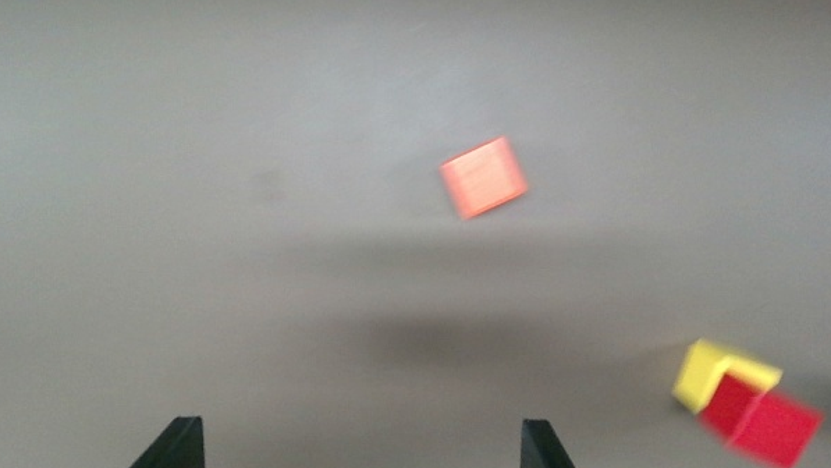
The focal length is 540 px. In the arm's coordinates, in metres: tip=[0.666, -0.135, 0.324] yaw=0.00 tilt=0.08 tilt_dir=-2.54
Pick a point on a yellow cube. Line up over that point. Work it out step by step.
Yellow cube: pixel (707, 360)
Where the gripper would land: (411, 246)
Gap right in the picture ≈ 0.255 m
Gap up in the picture ≈ -0.098 m
Picture right, in the arm's axes = (cos(yaw), sin(yaw)) = (cos(0.00), sin(0.00)) = (1.000, 0.000)
Picture up, in the arm's axes = (-sin(yaw), cos(yaw)) = (0.000, 1.000)
Move = gap right × picture right + gap up × picture up = 0.255 × (1.000, 0.000) + (-0.098) × (0.000, 1.000) = (0.255, -0.098) m
Goal = tip + move = (0.666, -0.135) + (0.255, -0.098) = (0.921, -0.233) m
Length of the move = √(0.255² + (-0.098)²) = 0.273 m
Lined up to begin with (within 0.02 m)? 0.273 ≥ 0.02, so no
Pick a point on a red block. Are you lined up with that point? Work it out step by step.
Red block: pixel (770, 426)
Where the gripper would land: (411, 246)
Gap right in the picture ≈ 0.266 m
Gap up in the picture ≈ -0.121 m
Picture right, in the arm's axes = (cos(yaw), sin(yaw)) = (cos(0.00), sin(0.00)) = (1.000, 0.000)
Picture up, in the arm's axes = (-sin(yaw), cos(yaw)) = (0.000, 1.000)
Move = gap right × picture right + gap up × picture up = 0.266 × (1.000, 0.000) + (-0.121) × (0.000, 1.000) = (0.266, -0.121) m
Goal = tip + move = (0.666, -0.135) + (0.266, -0.121) = (0.932, -0.256) m
Length of the move = √(0.266² + (-0.121)²) = 0.292 m
Lined up (within 0.02 m)? 0.292 ≥ 0.02, so no
